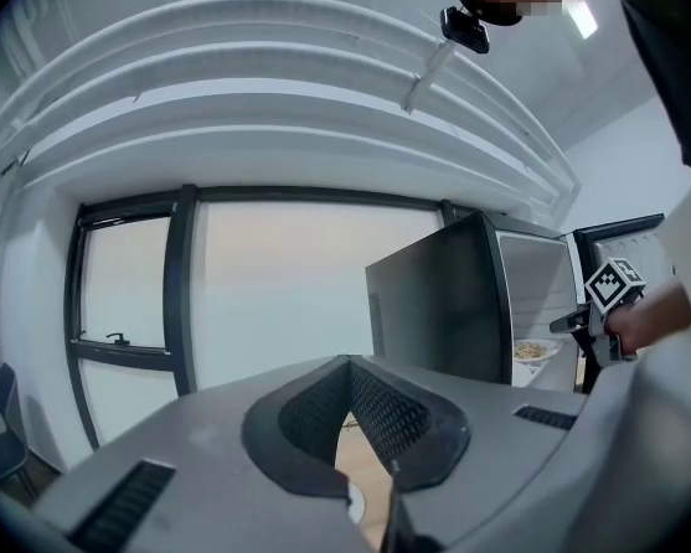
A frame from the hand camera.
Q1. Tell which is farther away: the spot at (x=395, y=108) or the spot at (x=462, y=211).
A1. the spot at (x=462, y=211)

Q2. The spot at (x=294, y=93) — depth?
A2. 58.0 cm

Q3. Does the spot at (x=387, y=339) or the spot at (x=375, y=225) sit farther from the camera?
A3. the spot at (x=375, y=225)

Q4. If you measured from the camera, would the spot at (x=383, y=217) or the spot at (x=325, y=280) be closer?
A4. the spot at (x=325, y=280)

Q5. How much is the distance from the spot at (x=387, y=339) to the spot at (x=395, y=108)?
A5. 100.7 cm

